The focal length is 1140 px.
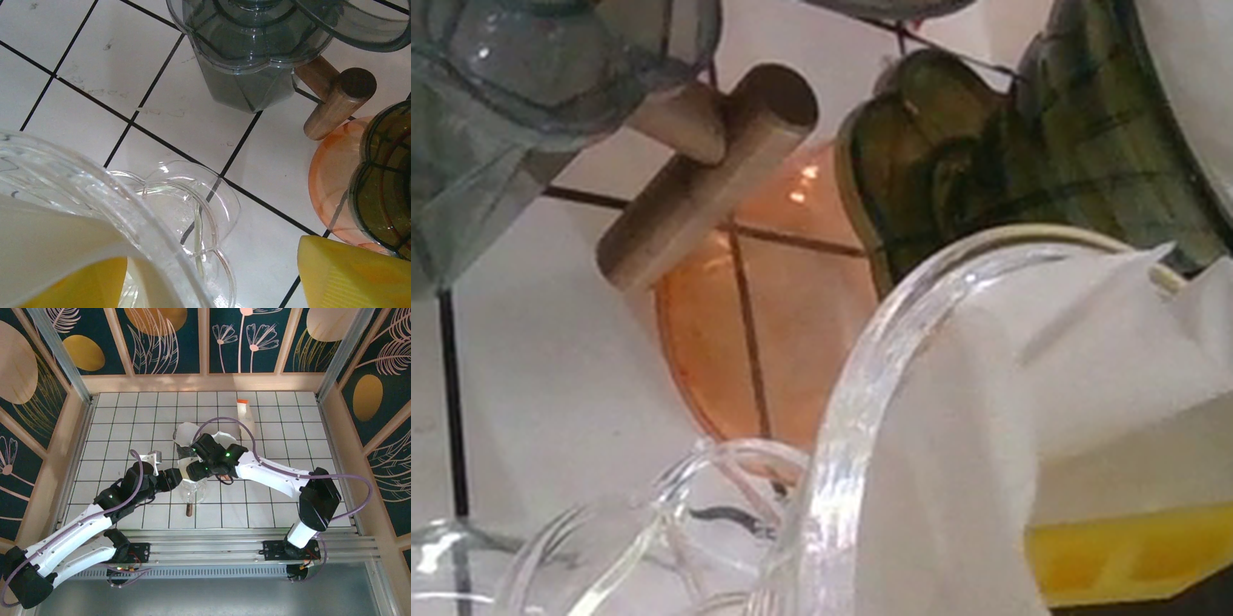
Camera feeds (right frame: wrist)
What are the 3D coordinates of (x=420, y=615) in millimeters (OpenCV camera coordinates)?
(-93, 71, 251)

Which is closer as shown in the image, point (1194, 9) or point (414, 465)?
point (1194, 9)

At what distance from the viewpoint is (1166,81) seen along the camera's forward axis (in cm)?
20.5

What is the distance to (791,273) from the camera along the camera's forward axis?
0.369 m

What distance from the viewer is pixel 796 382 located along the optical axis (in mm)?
355

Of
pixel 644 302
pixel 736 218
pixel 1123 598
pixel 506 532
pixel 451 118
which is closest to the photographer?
pixel 1123 598

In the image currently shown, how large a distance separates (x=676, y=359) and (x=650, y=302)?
0.064ft

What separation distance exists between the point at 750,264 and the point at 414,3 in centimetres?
17.9

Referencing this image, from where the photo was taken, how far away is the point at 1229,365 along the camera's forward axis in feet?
0.456

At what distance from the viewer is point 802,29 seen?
421 mm

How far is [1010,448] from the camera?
0.376 feet

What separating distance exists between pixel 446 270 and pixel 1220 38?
176mm

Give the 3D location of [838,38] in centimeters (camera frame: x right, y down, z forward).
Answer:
(0.6, -9.9, 43.3)

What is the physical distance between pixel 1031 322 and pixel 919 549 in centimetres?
3.5

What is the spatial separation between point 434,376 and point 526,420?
0.026 metres

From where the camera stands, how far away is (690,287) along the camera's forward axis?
333 mm

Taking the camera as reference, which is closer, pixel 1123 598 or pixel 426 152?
pixel 1123 598

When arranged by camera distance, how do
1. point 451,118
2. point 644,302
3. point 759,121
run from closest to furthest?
point 451,118
point 759,121
point 644,302

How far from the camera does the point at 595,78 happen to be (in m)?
0.213

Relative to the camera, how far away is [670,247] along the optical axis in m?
0.288

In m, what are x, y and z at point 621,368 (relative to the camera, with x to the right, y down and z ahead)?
(-0.056, 0.017, 0.314)

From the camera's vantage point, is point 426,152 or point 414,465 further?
point 414,465
